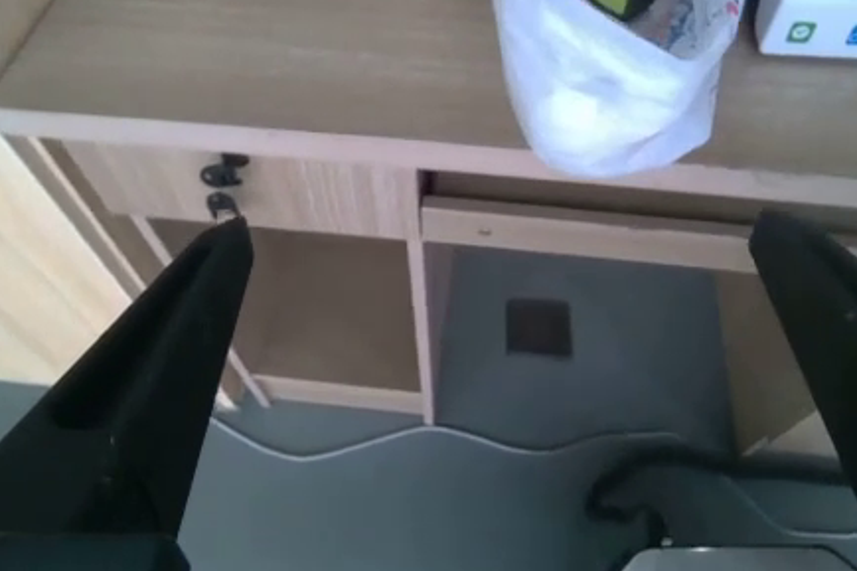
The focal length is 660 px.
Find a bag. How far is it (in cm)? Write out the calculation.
Position in the image: (611, 81)
Edge pixels: (500, 36), (733, 36)
Span in pixels = 733 - 500 = 233 px
Actual span ~ 13.0 cm
Distance = focal length * actual span / span in pixels = 660 * 13.0 / 233 = 36.8 cm
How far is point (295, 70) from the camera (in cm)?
47.5
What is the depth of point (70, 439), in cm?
8.0
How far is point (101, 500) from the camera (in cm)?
7.6
